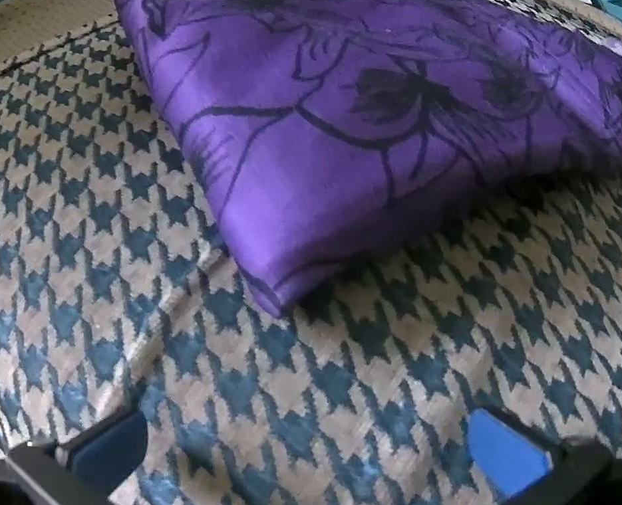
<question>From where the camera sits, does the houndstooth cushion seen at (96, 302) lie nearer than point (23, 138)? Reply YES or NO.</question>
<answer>YES.</answer>
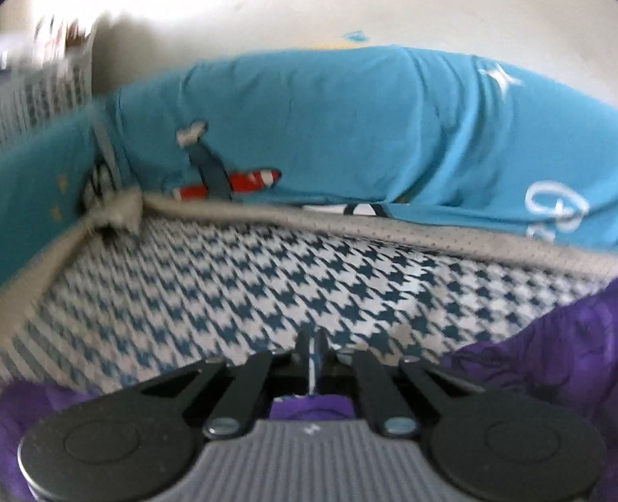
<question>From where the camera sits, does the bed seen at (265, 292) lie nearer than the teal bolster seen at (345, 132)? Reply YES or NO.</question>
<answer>YES.</answer>
